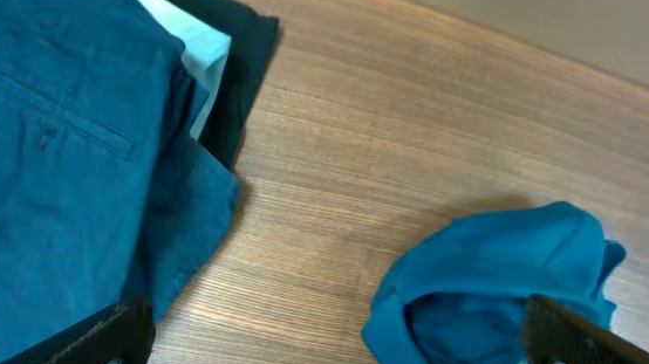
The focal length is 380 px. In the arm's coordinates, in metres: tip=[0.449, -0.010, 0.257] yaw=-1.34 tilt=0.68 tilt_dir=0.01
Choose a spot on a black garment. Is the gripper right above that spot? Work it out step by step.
Black garment: at (250, 27)
Where the gripper would land: (287, 272)
Gap right in the image ≈ -0.047 m
Gap up in the image ≈ 0.237 m
Image right, in the arm's axes = (cos(yaw), sin(yaw)) = (cos(-1.34), sin(-1.34)) = (0.229, -0.973)
Image up, in the arm's axes = (-sin(yaw), cos(yaw)) = (0.973, 0.229)
Move = gap right × image right + gap up × image up = -0.047 × (0.229, -0.973) + 0.237 × (0.973, 0.229) = (0.220, 0.100) m
Goal = tip + move = (0.449, -0.010) + (0.220, 0.100) = (0.669, 0.090) m
Distance to move = √(0.220² + 0.100²) = 0.242 m
Lined up (within 0.02 m)? 0.242 ≥ 0.02, so no
